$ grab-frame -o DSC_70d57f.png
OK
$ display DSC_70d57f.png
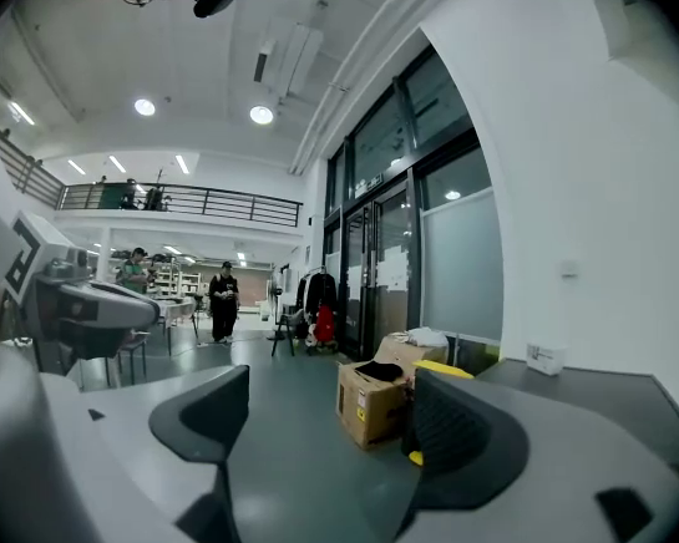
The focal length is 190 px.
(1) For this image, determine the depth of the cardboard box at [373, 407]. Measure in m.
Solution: 1.02 m
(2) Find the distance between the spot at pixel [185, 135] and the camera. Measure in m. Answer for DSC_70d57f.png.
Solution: 3.61 m
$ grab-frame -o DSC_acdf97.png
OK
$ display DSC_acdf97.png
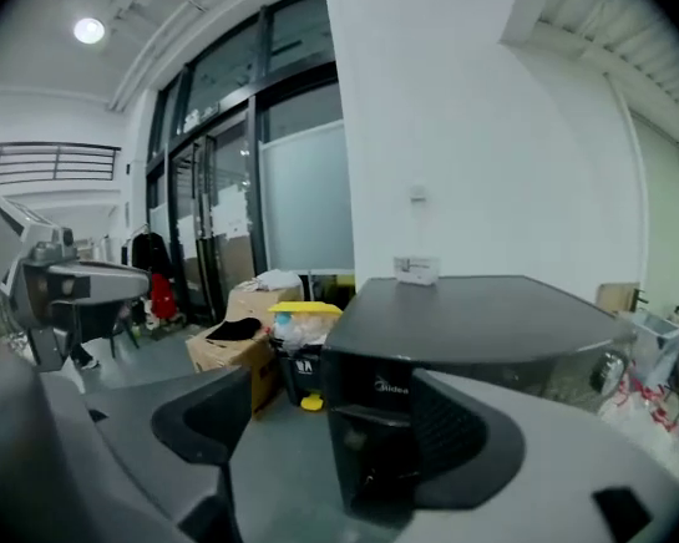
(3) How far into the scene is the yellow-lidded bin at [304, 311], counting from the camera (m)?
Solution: 0.89 m
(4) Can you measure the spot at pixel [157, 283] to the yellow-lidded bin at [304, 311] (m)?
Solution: 2.30 m
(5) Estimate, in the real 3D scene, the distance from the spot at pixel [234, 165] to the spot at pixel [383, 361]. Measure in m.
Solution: 2.18 m
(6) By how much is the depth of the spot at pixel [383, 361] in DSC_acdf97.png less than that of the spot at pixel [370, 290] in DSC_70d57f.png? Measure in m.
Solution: 2.39 m
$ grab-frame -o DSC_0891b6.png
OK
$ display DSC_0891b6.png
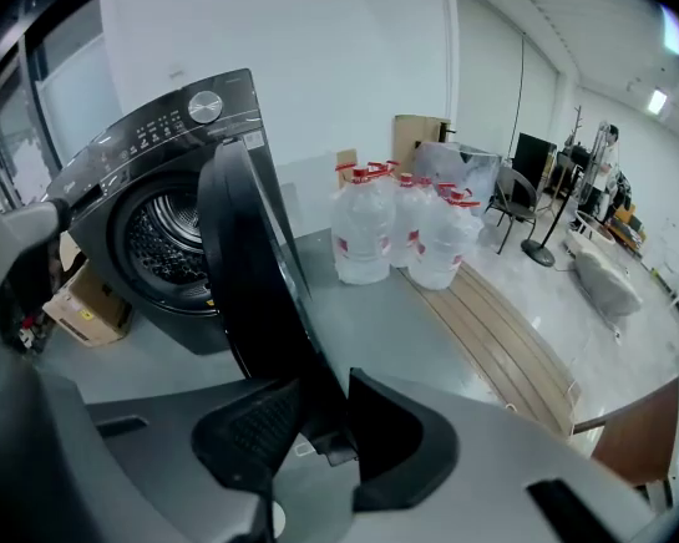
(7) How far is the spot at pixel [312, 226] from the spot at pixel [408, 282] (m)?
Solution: 0.75 m
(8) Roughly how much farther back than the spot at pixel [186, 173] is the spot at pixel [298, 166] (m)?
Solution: 0.72 m
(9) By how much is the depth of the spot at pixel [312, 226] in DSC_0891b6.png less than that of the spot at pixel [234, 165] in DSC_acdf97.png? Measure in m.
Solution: 0.33 m
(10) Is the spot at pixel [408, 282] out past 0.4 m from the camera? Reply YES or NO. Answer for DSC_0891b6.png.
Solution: YES
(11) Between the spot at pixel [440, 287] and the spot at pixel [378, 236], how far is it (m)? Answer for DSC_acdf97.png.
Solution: 0.61 m
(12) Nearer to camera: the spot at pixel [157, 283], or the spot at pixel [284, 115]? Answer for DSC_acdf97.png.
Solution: the spot at pixel [284, 115]
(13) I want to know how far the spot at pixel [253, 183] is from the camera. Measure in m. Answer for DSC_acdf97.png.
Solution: 1.54 m
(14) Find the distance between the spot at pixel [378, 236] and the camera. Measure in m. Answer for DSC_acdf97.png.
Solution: 1.06 m
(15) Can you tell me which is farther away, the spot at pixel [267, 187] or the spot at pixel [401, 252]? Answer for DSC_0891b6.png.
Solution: the spot at pixel [401, 252]
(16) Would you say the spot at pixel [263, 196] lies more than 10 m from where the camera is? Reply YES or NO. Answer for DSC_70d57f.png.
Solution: NO
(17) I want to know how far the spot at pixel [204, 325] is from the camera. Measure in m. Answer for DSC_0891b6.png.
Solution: 0.59 m
